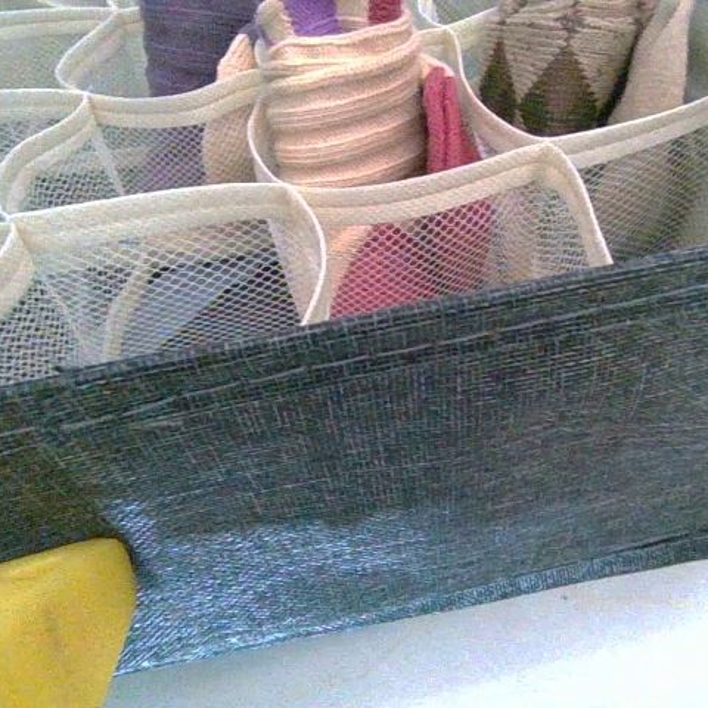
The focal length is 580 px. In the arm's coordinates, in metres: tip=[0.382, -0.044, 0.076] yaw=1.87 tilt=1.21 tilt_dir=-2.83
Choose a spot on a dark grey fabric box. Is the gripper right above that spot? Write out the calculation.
Dark grey fabric box: pixel (457, 428)
Spot straight below the gripper: (437, 674)
Gap right in the picture ≈ 0.005 m
Gap up in the picture ≈ 0.014 m
Picture right, in the arm's axes = (cos(yaw), sin(yaw)) = (cos(1.87), sin(1.87)) = (-0.295, 0.956)
Picture up, in the arm's axes = (-sin(yaw), cos(yaw)) = (-0.956, -0.295)
Move = gap right × picture right + gap up × picture up = 0.005 × (-0.295, 0.956) + 0.014 × (-0.956, -0.295) = (-0.015, 0.001) m
Target = tip + move = (0.382, -0.044) + (-0.015, 0.001) = (0.367, -0.043) m
Length of the move = √((-0.015)² + 0.001²) = 0.015 m
Lined up (within 0.02 m)? 0.015 < 0.02, so yes
